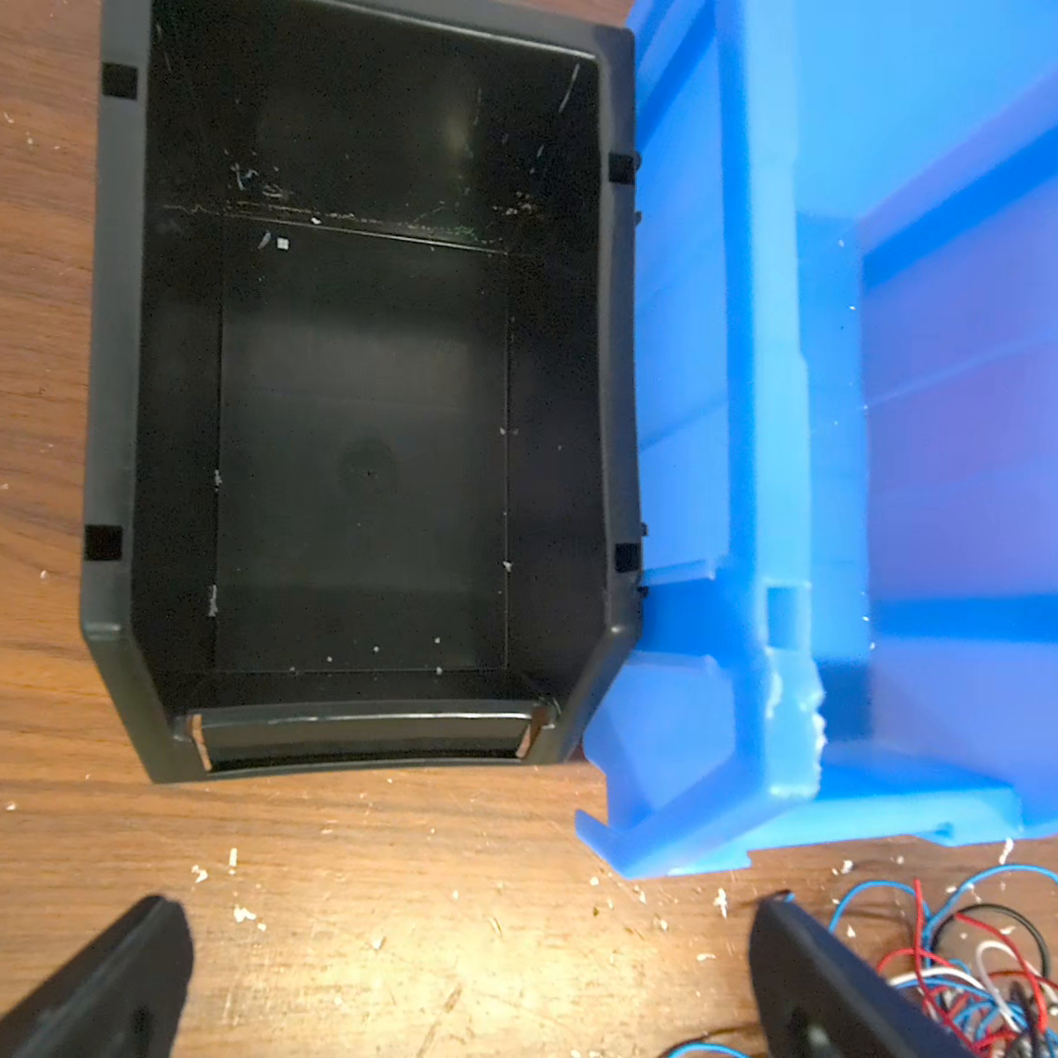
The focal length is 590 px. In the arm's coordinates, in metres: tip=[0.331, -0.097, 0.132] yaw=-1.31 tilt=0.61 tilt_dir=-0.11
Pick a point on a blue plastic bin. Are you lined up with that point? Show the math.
Blue plastic bin: pixel (973, 479)
Where the gripper would land, going straight down: (379, 763)
Error right in the picture ≈ 0.200 m
Error up in the picture ≈ 0.093 m
Picture right, in the arm's axes = (cos(yaw), sin(yaw)) = (cos(-1.31), sin(-1.31)) = (0.258, -0.966)
Picture up, in the arm's axes = (-sin(yaw), cos(yaw)) = (0.966, 0.258)
Move = error right × picture right + error up × picture up = 0.200 × (0.258, -0.966) + 0.093 × (0.966, 0.258) = (0.141, -0.169) m
Target = tip + move = (0.331, -0.097) + (0.141, -0.169) = (0.472, -0.266) m
Distance to move = √(0.141² + (-0.169)²) = 0.220 m
Lined up (within 0.02 m)? 0.220 ≥ 0.02, so no
